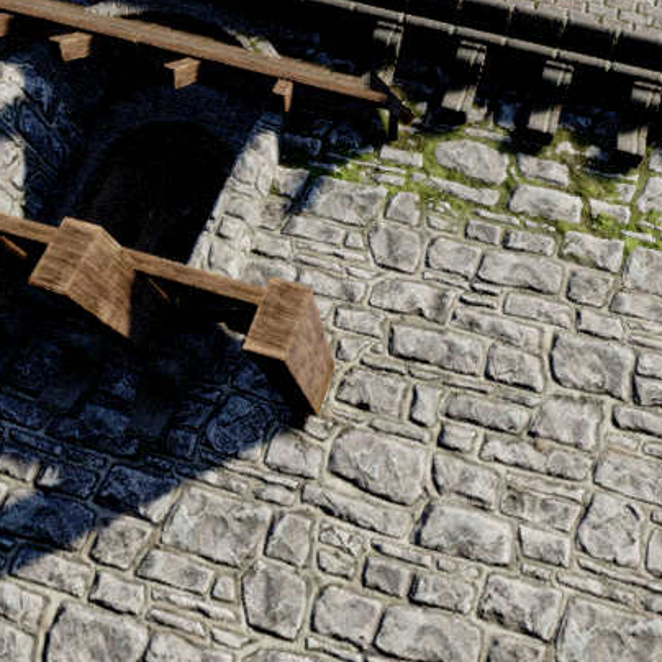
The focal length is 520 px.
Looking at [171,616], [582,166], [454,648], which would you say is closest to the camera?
[454,648]

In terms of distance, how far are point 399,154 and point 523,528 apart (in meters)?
4.16

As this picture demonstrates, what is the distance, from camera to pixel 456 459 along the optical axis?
474 centimetres

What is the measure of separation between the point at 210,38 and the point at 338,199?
2.83 m

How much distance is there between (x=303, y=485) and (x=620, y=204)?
177 inches

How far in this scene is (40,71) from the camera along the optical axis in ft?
22.4

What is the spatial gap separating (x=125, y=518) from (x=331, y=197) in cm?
379

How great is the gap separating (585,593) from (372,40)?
6.19m

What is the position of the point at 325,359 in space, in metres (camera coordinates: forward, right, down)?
(4.59, -0.03, 0.25)

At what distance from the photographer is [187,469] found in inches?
195

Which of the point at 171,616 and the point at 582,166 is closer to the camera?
the point at 171,616

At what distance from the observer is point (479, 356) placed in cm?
506

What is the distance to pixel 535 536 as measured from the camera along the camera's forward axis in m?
4.43

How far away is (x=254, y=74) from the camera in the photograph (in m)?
5.94

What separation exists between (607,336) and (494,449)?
165 cm

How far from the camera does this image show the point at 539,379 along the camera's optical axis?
492 cm

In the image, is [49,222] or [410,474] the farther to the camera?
[49,222]

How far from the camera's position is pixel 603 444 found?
464 centimetres

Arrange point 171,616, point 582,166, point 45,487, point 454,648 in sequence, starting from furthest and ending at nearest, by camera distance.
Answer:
point 582,166 > point 45,487 > point 171,616 > point 454,648

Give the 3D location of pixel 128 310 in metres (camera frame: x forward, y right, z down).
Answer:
(4.37, -1.58, -0.16)

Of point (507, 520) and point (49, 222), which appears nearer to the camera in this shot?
point (507, 520)

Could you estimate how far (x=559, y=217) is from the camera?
5.52m

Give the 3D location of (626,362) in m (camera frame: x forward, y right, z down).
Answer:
(4.89, 2.93, 0.32)
